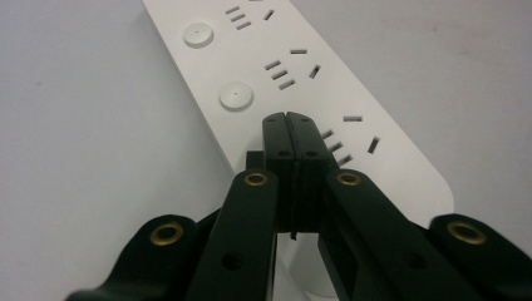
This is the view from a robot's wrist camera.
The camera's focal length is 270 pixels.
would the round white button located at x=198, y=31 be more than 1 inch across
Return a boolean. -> False
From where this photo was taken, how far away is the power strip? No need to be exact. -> 5 inches.
